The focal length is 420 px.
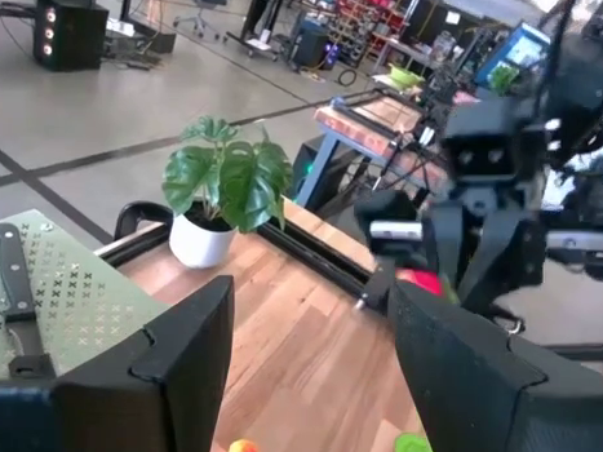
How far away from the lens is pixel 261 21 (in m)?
5.606

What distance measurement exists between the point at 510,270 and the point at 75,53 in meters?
3.772

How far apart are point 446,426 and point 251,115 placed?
4.054 m

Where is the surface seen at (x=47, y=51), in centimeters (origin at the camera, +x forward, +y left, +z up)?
(303.7, 193.7, 133.3)

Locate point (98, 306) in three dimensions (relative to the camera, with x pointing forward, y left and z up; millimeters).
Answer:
(325, 164, -65)

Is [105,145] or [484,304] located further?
[105,145]

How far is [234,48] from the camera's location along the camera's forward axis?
18.518 ft

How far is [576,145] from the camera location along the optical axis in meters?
0.303

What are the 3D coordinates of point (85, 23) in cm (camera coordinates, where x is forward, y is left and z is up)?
(314.3, 168.7, 158.1)

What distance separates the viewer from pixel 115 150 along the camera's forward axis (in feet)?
8.312

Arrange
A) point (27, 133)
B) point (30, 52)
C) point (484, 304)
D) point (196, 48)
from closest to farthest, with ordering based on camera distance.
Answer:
point (484, 304) → point (27, 133) → point (30, 52) → point (196, 48)

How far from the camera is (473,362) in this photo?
0.070 meters

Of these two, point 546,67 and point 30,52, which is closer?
point 546,67

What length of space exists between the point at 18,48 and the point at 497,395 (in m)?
4.190

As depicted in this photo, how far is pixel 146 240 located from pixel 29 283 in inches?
12.74

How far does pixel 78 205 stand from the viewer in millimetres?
1976

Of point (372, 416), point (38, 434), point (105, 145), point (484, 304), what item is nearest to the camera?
point (38, 434)

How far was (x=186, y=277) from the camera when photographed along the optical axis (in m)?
0.612

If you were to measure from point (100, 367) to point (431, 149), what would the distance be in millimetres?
1671

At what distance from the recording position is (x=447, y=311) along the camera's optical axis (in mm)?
86

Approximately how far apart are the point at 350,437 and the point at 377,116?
1664mm

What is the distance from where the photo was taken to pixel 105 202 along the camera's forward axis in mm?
2088

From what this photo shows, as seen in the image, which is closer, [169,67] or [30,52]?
[30,52]
